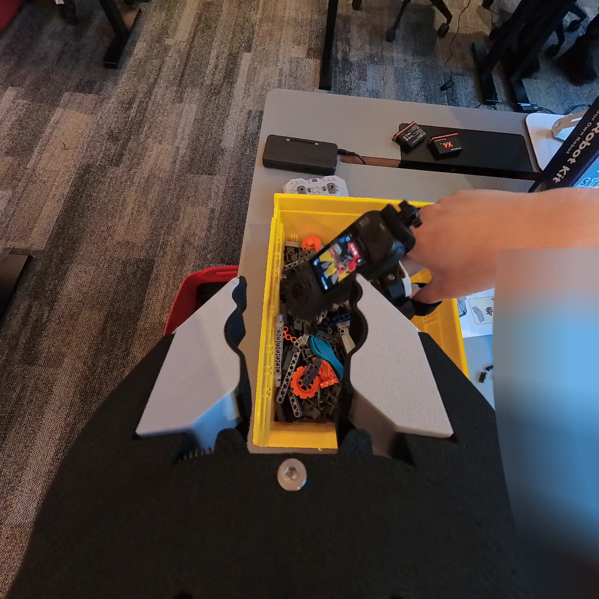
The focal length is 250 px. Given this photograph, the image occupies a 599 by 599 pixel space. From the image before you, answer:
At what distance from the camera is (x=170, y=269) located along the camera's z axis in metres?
1.145

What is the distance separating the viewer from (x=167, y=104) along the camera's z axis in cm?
145.2

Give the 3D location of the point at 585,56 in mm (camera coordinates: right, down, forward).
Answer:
(1821, -1545, 1599)

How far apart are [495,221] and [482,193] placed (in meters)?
0.033

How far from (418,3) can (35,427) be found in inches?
133.35

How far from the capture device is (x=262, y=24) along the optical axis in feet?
5.624

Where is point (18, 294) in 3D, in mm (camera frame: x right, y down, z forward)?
(-1198, -21, 1073)

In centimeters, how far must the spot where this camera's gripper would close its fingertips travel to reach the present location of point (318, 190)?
29.5

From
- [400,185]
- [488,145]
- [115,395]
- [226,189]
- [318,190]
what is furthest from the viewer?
[226,189]

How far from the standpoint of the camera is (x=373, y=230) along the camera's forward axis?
0.190 m

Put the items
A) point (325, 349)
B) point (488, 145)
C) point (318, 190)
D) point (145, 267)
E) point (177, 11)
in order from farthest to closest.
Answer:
1. point (177, 11)
2. point (145, 267)
3. point (488, 145)
4. point (318, 190)
5. point (325, 349)

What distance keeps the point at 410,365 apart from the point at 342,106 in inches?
23.64

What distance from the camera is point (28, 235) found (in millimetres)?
1158

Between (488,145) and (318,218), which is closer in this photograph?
(318,218)

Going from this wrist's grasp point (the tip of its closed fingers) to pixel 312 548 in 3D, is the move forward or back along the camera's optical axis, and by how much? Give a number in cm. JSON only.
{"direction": "back", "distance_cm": 11.2}

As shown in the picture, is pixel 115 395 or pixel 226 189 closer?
pixel 115 395

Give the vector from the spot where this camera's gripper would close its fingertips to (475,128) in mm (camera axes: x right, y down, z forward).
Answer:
(359, -335, 359)

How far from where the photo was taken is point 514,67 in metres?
1.601

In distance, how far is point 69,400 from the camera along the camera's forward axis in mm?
958

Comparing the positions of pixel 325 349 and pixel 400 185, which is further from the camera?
pixel 400 185

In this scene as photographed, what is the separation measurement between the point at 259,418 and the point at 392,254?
0.186m

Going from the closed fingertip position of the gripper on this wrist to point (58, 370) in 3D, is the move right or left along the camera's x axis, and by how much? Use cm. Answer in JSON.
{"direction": "left", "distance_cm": 94.8}

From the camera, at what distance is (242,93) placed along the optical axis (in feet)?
4.948

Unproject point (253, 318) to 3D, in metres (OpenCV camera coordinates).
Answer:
(-0.068, 0.028, 0.369)

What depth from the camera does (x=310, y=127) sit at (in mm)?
489

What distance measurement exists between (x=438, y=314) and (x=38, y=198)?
177.9 cm

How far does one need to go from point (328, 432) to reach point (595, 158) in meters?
0.484
